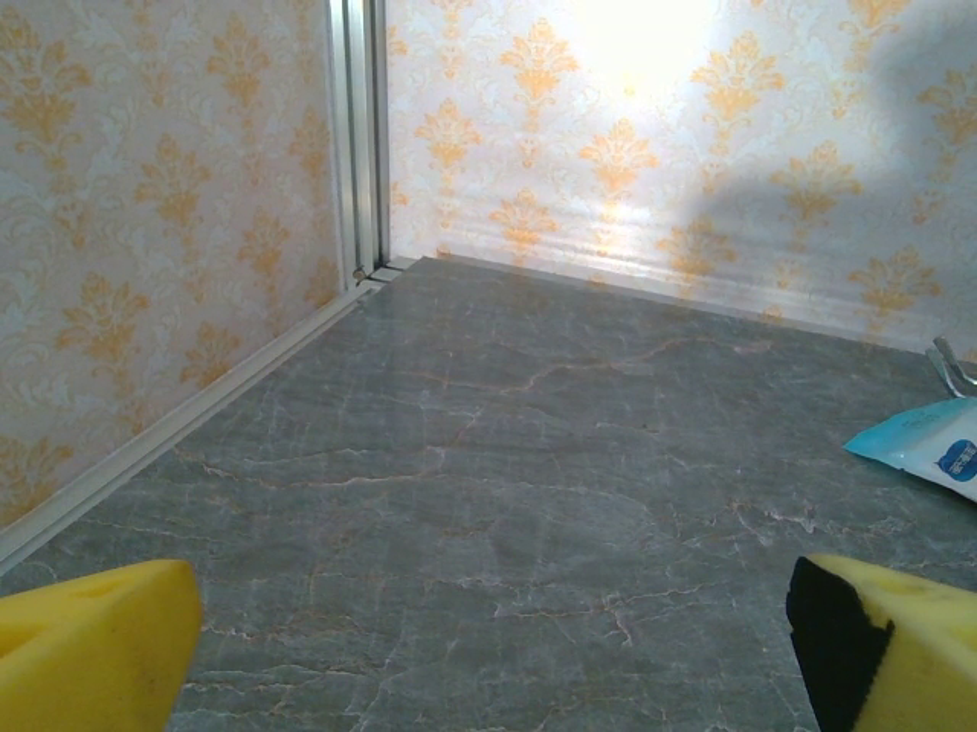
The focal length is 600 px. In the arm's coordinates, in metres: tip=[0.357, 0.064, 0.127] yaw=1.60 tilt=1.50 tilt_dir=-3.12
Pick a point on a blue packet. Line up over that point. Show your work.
Blue packet: pixel (927, 441)
Going straight down, the gripper lands: below the image
Error right in the image ≈ 0.233 m
Error up in the image ≈ 0.184 m
Image right, in the arm's axes = (cos(yaw), sin(yaw)) = (cos(1.60), sin(1.60)) = (-0.029, 1.000)
Image up, in the arm's axes = (-sin(yaw), cos(yaw)) = (-1.000, -0.029)
Move = error right × image right + error up × image up = 0.233 × (-0.029, 1.000) + 0.184 × (-1.000, -0.029) = (-0.191, 0.228) m
New position = tip + move = (0.357, 0.064) + (-0.191, 0.228) = (0.166, 0.292) m
Length of the move = √((-0.191)² + 0.228²) = 0.297 m
Already lined up (within 0.02 m)? 0.297 ≥ 0.02, so no
